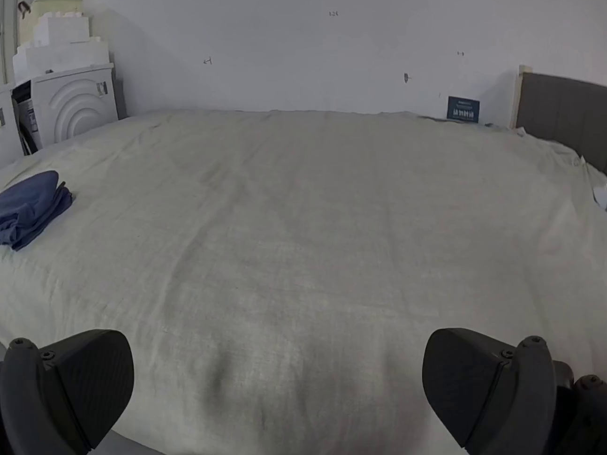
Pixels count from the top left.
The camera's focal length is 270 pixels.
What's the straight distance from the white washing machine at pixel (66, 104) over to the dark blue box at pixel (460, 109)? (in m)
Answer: Approximately 1.903 m
